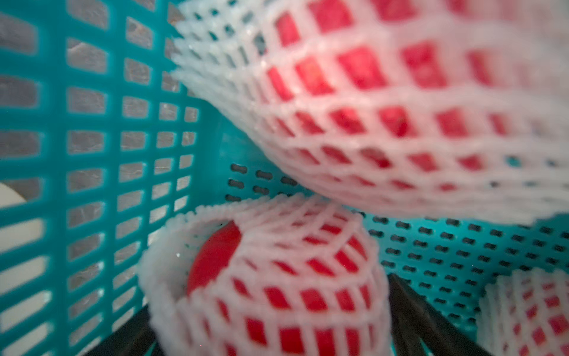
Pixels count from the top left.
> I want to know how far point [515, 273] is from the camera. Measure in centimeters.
It's 12.7 cm away.
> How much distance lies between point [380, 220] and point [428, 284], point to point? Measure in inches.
About 2.3 in.
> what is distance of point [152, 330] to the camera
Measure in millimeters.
71 mm.
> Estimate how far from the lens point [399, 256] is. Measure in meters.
Roughly 0.130 m from the viewpoint.
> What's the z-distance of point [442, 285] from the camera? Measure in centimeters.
Looks like 13.5 cm.
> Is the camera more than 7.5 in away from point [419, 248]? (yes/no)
no
